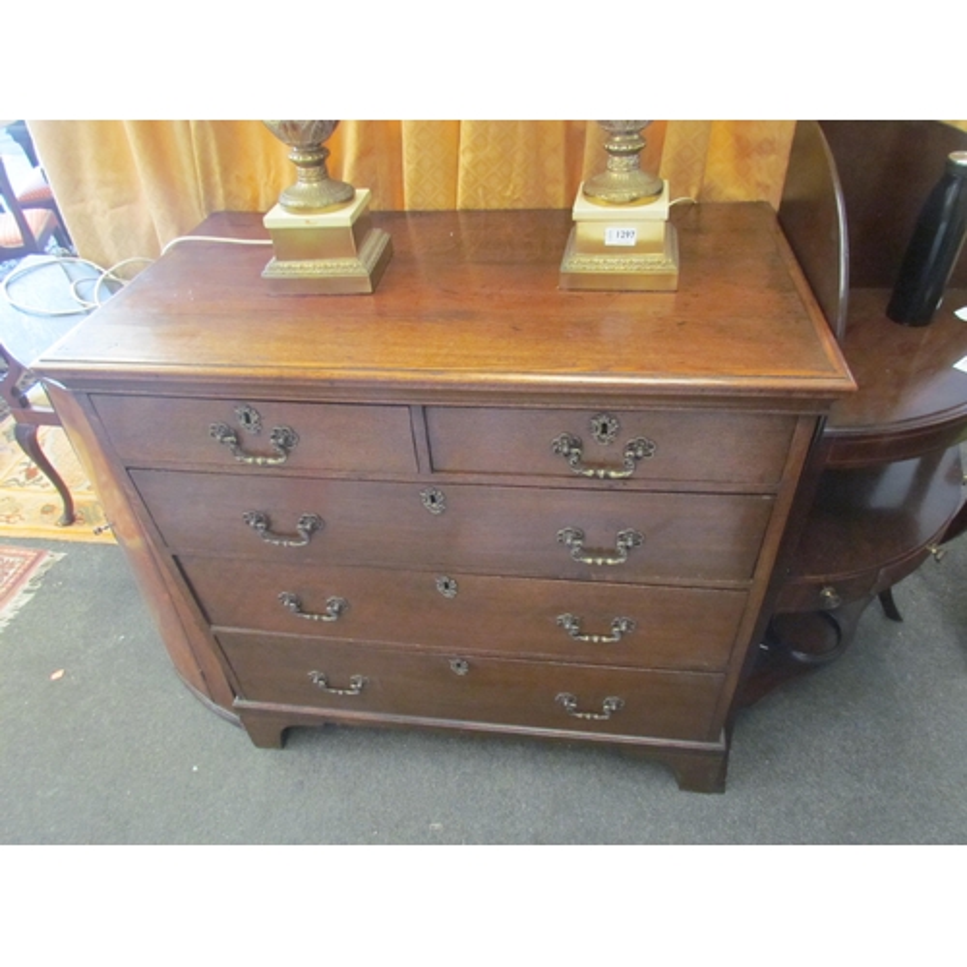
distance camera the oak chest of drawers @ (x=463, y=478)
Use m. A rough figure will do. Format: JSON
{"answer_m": 1.09}
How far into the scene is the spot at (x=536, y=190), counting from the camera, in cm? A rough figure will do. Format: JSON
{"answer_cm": 138}
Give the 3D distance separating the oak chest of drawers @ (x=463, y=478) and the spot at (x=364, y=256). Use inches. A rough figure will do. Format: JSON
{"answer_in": 14}
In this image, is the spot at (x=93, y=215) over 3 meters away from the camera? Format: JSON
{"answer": false}
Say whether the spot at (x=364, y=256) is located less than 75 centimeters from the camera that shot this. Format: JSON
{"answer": false}
